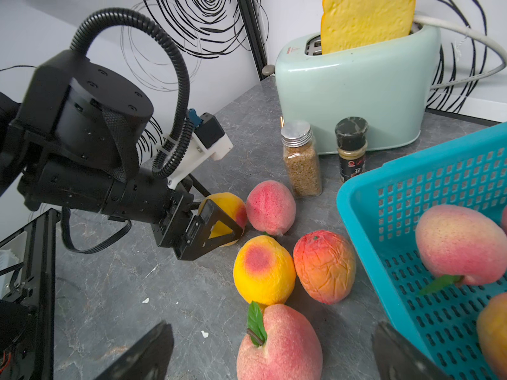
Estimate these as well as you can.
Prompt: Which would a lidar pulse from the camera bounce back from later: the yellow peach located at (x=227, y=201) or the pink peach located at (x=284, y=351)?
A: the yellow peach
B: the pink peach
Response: A: the yellow peach

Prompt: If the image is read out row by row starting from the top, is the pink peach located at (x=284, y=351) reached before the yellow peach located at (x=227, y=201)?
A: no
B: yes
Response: A: no

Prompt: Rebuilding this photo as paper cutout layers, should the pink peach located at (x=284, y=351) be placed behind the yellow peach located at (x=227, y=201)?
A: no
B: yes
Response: A: no

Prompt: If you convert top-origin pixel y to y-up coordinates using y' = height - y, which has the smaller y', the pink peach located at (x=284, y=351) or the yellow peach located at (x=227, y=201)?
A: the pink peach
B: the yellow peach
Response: A: the pink peach

